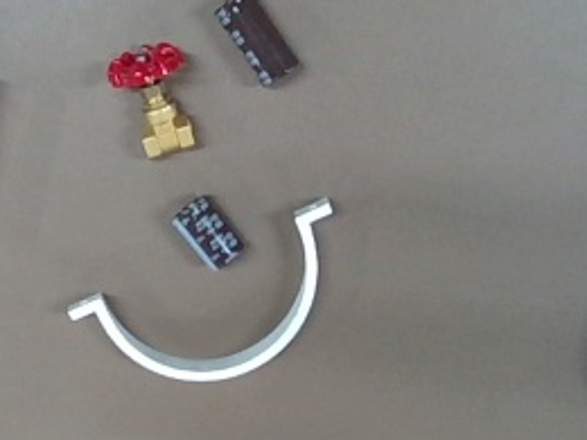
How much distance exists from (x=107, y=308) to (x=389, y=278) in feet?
0.676

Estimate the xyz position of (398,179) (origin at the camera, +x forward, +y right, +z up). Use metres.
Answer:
(0.633, 0.072, 0.029)

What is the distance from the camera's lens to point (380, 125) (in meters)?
0.624

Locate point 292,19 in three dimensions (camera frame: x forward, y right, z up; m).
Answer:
(0.605, -0.002, 0.138)

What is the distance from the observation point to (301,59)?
2.004 feet

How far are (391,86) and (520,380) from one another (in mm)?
238

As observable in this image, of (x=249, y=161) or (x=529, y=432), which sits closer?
(x=249, y=161)

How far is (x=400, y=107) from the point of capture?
62.3 cm

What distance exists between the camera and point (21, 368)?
2.079 feet

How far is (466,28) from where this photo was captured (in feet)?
2.025

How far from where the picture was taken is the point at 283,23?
0.605m

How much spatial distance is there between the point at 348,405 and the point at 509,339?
126 mm

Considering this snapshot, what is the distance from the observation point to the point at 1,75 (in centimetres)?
59.3

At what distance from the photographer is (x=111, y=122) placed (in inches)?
23.88

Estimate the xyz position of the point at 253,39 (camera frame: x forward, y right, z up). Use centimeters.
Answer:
(58.3, -2.7, 12.0)

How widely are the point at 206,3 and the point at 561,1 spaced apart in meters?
0.241

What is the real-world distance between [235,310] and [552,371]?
0.778 feet

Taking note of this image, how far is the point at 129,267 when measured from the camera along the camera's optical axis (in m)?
0.627

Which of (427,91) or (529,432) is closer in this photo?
(427,91)

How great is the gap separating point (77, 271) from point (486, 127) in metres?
0.308
